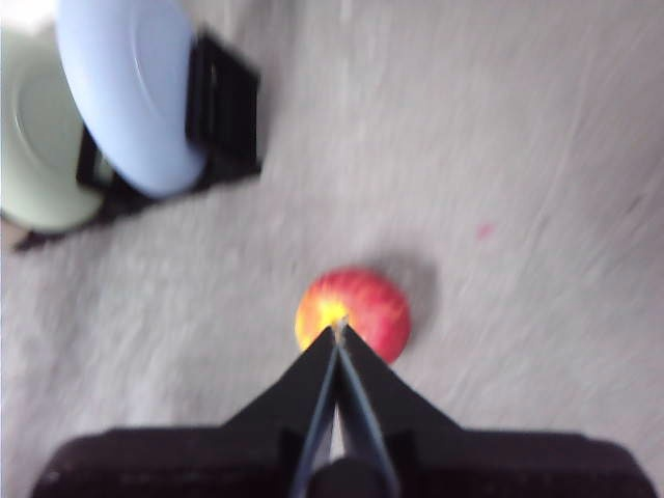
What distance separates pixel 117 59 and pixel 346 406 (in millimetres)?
299

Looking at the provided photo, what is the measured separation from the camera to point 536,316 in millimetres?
296

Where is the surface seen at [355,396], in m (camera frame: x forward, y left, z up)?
(0.095, -0.003, -0.030)

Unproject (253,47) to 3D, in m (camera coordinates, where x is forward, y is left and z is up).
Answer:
(0.500, 0.092, 0.214)

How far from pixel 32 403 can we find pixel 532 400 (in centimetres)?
53.9

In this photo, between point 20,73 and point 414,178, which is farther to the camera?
point 20,73

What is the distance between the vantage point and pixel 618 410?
26.2 centimetres

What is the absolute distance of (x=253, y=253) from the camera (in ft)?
1.396

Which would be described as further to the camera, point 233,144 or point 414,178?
point 233,144

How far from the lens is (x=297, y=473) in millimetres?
70

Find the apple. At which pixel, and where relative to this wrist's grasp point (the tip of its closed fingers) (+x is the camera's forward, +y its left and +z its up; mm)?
(358, 309), offset (154, -11, -12)

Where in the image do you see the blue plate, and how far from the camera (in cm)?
[130, 93], 32.0 cm

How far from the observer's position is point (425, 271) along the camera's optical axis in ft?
1.116

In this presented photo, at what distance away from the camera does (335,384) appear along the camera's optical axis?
113 millimetres

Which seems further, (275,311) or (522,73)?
(275,311)

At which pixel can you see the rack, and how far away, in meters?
(223,104), 0.424 meters

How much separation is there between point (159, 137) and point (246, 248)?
124 millimetres

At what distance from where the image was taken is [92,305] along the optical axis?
52.6 cm

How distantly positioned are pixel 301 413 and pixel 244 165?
366mm

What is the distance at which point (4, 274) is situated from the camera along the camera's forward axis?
644mm
